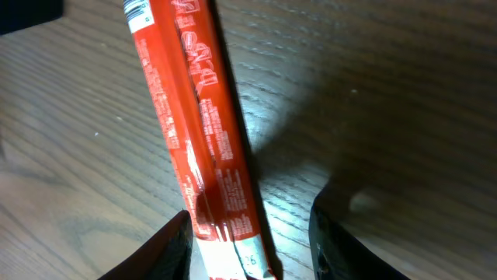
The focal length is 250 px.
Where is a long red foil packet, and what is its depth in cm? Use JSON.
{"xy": [172, 24], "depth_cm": 8.0}
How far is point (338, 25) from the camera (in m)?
0.073
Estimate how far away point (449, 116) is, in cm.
7.1
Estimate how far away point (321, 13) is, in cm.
7.4
